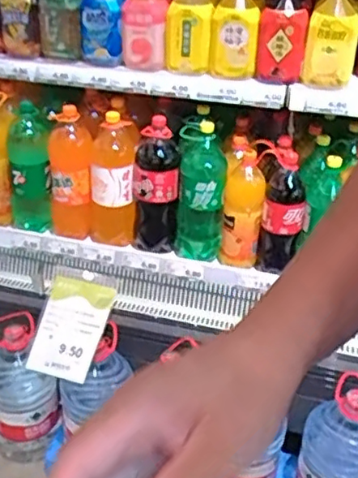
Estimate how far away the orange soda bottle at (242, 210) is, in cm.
131.6
